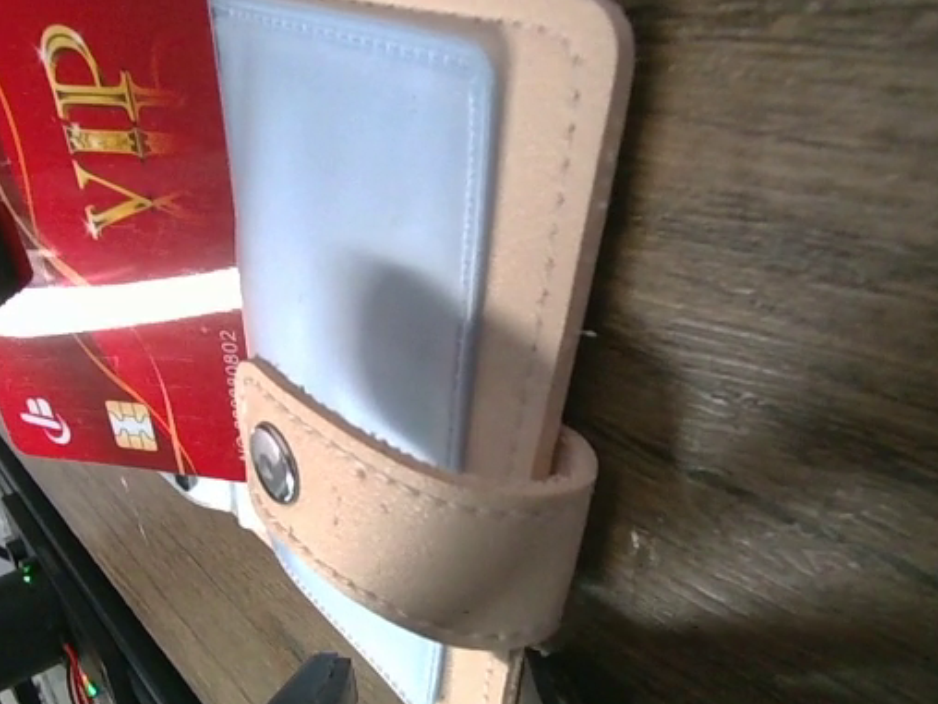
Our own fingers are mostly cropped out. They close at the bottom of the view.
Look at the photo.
**Question:** Give the distance from the end effector fingertips to the card holder seen at [421, 139]. In centimetres, please.
**Answer:** 6.8 centimeters

**Question:** Should the hand be moved left or right to match up with the red VIP card?
**Answer:** left

**Question:** Give the along-axis distance from the fingertip plane to the red VIP card. In centimetres, please.
**Answer:** 3.9 centimeters

**Question:** To line the tool tip up with the red VIP card, do you move up or down in the image?
**Answer:** up

